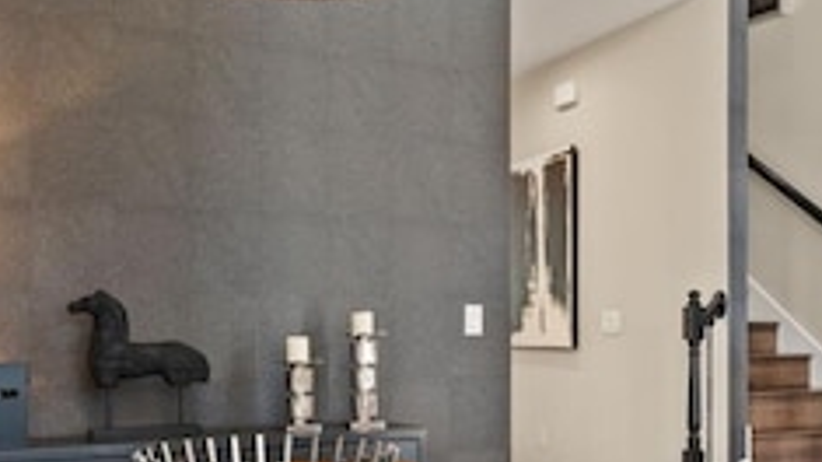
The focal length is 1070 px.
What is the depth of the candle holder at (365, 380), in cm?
360.4
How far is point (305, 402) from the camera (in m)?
3.51
